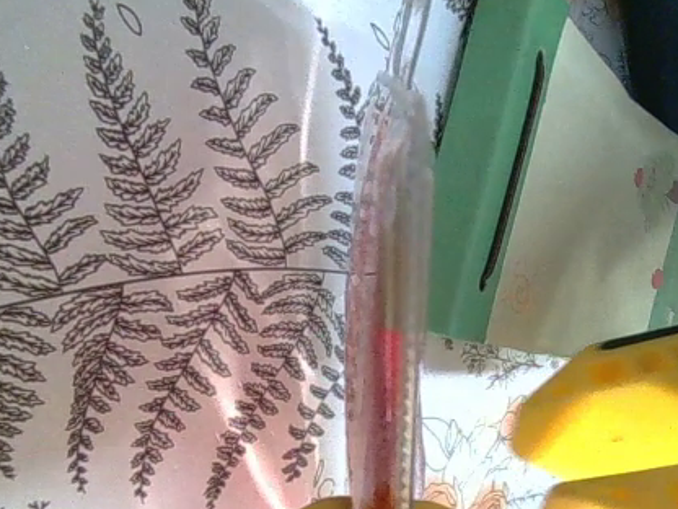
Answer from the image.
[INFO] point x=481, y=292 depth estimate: 15.9 centimeters
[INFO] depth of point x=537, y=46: 15.9 centimeters
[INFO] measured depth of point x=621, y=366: 16.4 centimeters
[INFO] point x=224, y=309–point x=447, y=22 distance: 9.1 centimeters
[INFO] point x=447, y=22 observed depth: 16.0 centimeters
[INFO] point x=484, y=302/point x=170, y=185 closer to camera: Point x=170, y=185
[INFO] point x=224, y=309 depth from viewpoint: 12.3 centimeters
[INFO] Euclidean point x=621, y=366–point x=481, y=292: 4.5 centimeters
